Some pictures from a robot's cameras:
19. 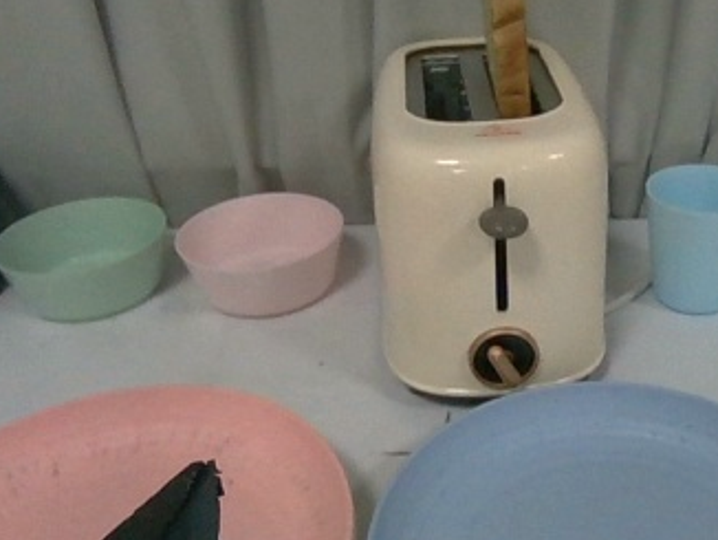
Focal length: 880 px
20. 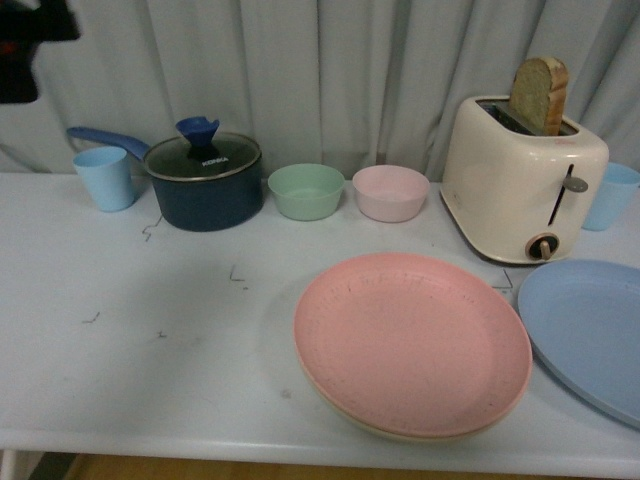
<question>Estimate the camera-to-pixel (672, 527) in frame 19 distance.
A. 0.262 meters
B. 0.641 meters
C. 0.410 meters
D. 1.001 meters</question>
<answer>C</answer>
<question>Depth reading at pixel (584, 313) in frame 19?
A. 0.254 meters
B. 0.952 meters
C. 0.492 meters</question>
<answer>C</answer>
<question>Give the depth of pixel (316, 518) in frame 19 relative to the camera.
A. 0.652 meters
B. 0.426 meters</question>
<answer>B</answer>
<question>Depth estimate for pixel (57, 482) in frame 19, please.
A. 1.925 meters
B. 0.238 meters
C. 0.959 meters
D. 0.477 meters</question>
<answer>D</answer>
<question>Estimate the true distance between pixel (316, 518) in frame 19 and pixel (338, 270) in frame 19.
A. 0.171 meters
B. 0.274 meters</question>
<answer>B</answer>
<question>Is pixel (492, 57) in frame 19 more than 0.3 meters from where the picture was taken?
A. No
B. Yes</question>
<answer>B</answer>
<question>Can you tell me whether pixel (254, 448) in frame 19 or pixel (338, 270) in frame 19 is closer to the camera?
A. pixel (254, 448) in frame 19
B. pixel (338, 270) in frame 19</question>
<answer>A</answer>
